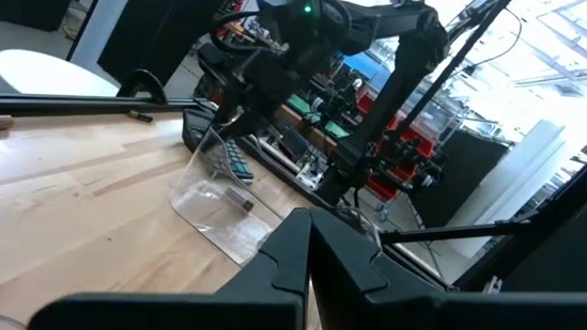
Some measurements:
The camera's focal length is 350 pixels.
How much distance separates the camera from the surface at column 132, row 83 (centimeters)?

66.2 cm

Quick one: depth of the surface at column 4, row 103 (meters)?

0.365 m

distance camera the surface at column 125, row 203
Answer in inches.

15.0 in

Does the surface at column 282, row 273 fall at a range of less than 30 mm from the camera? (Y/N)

N

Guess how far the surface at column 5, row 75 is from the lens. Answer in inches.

32.4 in

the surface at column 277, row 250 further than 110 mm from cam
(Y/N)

N

